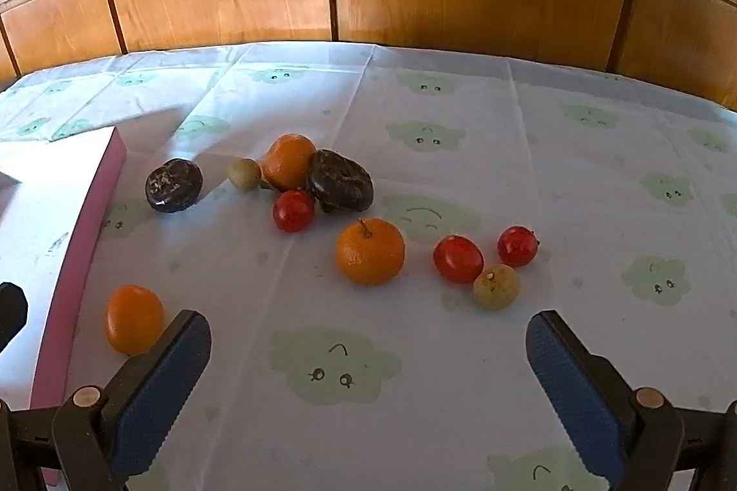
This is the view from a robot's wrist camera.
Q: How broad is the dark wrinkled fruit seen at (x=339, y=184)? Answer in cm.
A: 4.2 cm
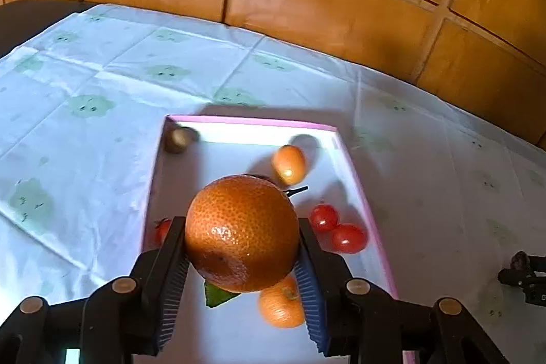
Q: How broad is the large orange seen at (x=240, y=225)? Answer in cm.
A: 3.7 cm
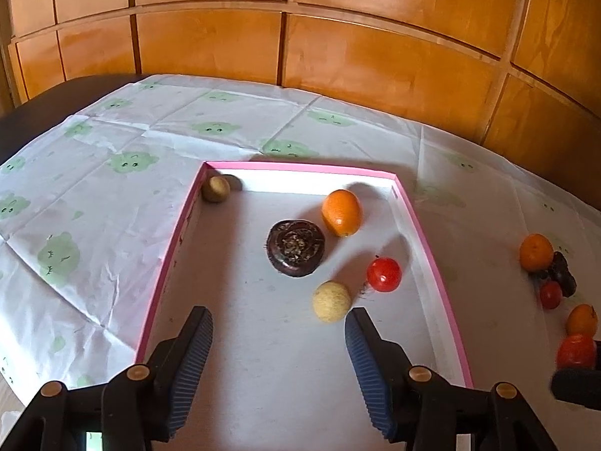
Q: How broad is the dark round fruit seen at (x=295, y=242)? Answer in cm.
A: 4.1 cm
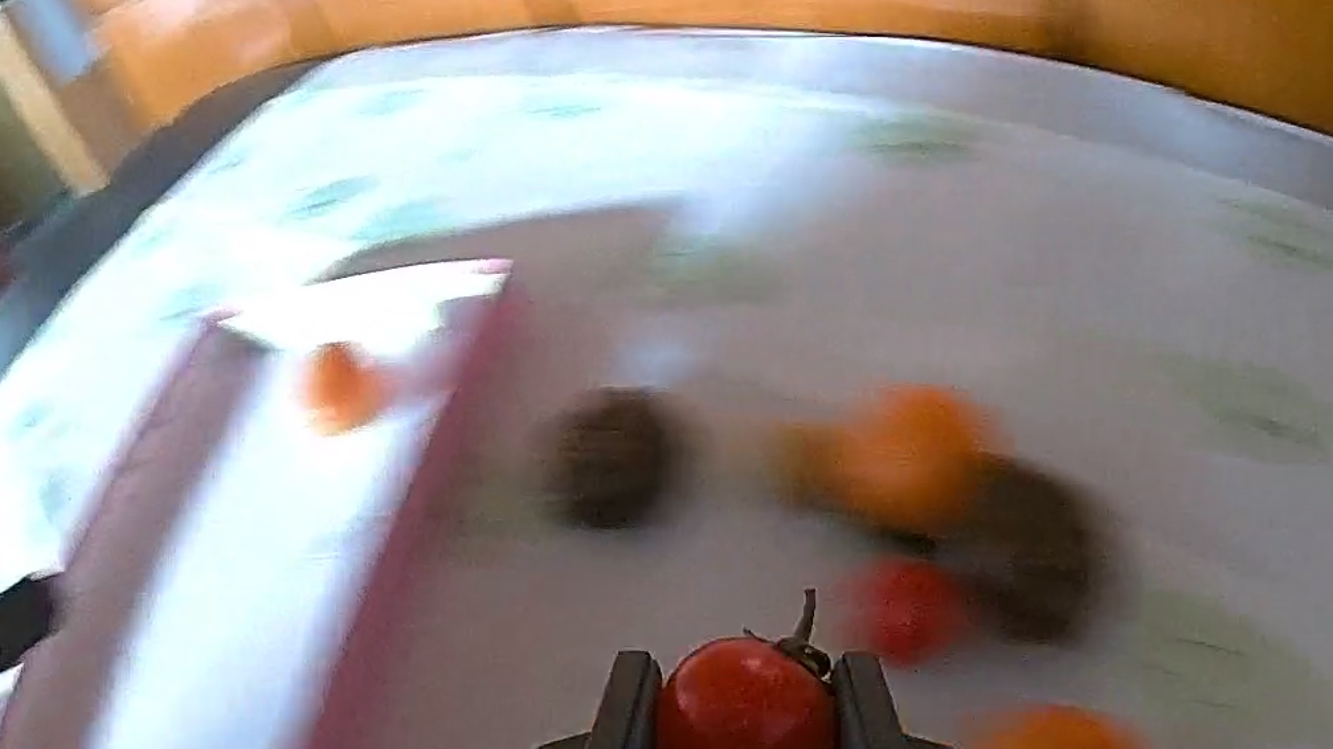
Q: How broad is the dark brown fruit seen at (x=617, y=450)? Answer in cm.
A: 3.8 cm
